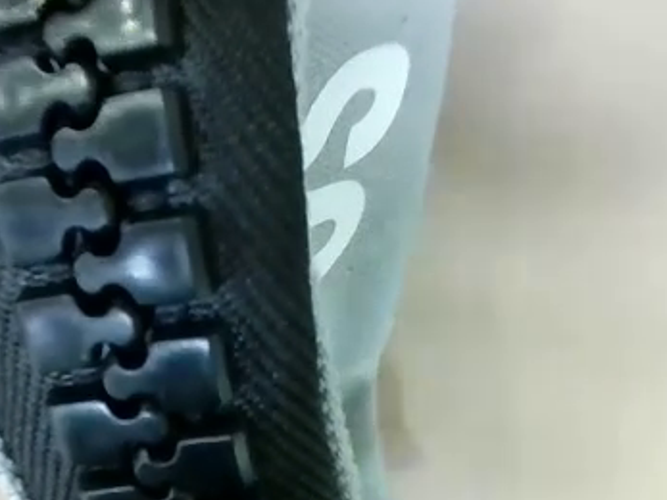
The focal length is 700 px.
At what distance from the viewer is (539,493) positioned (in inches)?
8.74

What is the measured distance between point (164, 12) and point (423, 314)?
0.143 meters

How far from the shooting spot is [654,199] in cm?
17.2

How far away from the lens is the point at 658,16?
0.149 m

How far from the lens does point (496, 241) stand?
0.176 metres

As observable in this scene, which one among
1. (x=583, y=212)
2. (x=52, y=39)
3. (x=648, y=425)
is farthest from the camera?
(x=648, y=425)

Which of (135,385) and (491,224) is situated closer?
(135,385)

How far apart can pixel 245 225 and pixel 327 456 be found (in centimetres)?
2.6

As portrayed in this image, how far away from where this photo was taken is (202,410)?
60 mm

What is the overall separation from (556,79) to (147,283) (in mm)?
128

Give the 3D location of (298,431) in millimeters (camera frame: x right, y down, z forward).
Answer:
(-3, 17, 65)

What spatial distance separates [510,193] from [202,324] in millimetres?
126

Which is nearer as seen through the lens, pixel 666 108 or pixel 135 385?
pixel 135 385

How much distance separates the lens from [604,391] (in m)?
0.202

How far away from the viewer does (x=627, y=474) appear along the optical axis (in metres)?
0.220

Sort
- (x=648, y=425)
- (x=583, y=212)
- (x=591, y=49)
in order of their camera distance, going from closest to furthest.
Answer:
(x=591, y=49) → (x=583, y=212) → (x=648, y=425)

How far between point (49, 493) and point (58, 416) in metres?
0.010

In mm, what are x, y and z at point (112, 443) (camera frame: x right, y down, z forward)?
(-20, 18, 60)

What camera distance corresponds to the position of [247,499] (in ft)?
0.212

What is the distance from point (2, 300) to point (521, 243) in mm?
144

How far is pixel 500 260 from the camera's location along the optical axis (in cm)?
17.9

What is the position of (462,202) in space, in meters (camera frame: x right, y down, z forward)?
(0.032, -0.012, 0.171)
